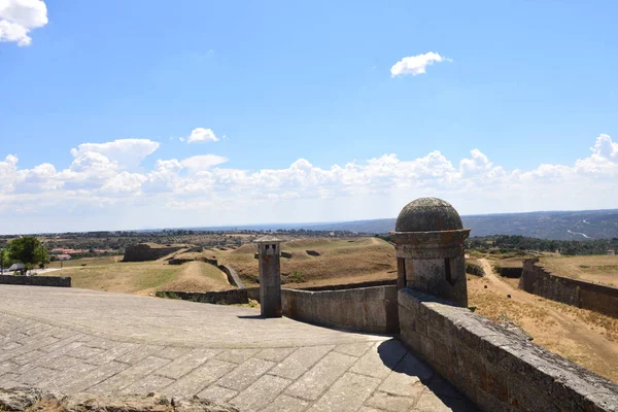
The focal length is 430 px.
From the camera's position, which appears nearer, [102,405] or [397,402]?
[102,405]

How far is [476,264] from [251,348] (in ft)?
137

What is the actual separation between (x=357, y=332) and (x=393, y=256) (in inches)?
1714

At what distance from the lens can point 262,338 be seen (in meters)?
6.97

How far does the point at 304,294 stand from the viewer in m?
12.0

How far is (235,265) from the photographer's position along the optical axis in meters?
40.5

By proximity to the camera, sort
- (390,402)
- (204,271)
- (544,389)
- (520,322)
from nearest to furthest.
(544,389), (390,402), (520,322), (204,271)

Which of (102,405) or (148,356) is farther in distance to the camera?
(148,356)

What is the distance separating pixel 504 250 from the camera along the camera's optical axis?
2594 inches

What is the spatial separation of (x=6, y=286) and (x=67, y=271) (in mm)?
18363

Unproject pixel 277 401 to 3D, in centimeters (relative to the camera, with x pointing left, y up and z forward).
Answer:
(34, -213, 468)

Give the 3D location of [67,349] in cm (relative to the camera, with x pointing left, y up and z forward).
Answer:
(362, -215, 641)

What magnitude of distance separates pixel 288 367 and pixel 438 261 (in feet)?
9.09

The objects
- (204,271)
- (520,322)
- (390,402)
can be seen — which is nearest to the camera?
(390,402)

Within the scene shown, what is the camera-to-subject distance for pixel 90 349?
6309 mm

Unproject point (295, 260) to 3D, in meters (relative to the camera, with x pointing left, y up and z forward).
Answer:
(1.55, -6.03, 47.72)

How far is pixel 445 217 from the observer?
6.43 metres

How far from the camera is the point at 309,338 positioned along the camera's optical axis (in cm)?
684

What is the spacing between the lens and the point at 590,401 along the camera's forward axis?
9.44 ft

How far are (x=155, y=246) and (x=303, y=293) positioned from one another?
4522 cm

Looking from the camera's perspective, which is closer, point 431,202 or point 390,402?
point 390,402

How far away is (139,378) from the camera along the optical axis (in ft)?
17.2

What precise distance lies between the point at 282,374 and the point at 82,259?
67.2 m
